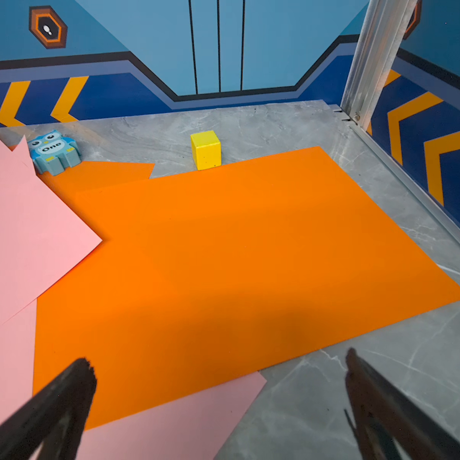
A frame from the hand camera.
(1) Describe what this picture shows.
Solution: Orange and pink sheets lie on a grey marbled surface with a small yellow block and a blue owl-like toy near a blue patterned wall, and two dark gripper fingers show at the bottom.
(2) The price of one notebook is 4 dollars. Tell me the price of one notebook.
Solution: 4 dollars
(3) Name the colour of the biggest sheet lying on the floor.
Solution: The biggest sheet is orange.
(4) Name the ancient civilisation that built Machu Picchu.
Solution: The Inca
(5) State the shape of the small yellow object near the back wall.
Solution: It is shaped like a cube.
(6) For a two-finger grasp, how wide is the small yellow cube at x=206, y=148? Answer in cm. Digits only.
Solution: 3.4
